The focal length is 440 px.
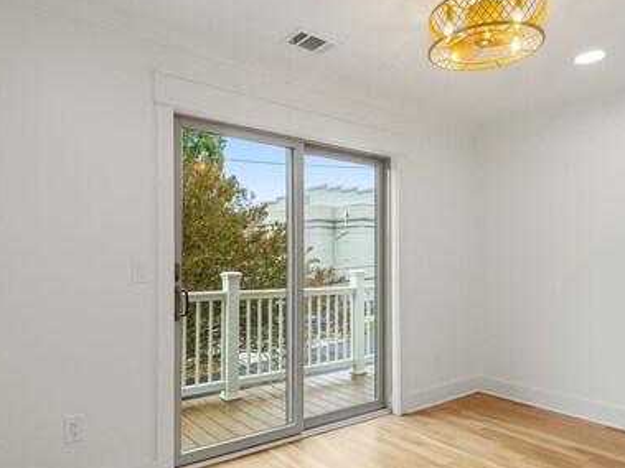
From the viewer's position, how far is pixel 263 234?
9.68 ft

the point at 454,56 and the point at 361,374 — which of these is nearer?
the point at 454,56

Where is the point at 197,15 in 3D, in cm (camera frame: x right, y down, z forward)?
(-60, -111, 236)

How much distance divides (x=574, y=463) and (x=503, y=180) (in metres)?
2.40

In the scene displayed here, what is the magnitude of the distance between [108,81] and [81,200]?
24.7 inches

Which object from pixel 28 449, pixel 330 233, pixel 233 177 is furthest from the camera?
pixel 330 233

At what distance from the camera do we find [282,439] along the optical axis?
111 inches

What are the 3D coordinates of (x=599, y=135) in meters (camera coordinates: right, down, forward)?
(2.16, -0.72, 3.47)

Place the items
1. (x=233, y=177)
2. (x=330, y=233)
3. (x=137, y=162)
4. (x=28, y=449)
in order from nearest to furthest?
(x=28, y=449) < (x=137, y=162) < (x=233, y=177) < (x=330, y=233)

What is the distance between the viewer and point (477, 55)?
2174 mm

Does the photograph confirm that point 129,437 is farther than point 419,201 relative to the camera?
No

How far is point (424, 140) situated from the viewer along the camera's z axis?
383 cm

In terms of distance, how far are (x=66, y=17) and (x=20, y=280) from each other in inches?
50.8

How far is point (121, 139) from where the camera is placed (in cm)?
228

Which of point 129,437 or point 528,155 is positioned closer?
point 129,437

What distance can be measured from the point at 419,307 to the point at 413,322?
0.15m

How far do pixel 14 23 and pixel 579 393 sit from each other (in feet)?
14.2

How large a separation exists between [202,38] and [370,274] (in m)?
2.14

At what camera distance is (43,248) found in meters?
2.01

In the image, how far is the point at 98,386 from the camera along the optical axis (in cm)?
208

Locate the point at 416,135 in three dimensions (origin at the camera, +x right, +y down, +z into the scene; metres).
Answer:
(0.86, -0.79, 3.76)

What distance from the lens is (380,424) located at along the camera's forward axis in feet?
10.4

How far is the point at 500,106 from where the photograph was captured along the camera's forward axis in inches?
147
